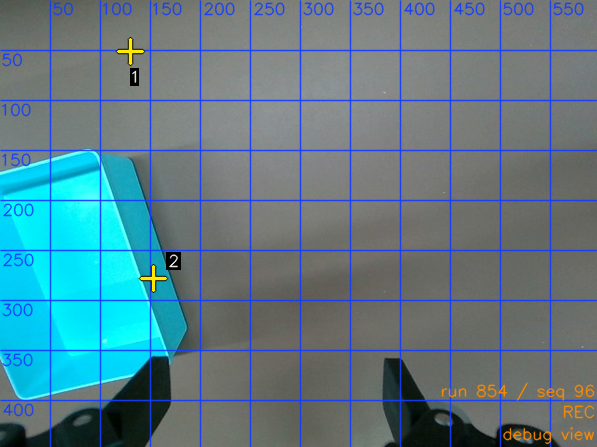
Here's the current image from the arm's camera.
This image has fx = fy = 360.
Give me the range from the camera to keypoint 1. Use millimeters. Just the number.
525
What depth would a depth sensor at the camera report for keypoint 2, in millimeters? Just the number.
526
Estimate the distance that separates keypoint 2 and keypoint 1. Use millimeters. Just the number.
335
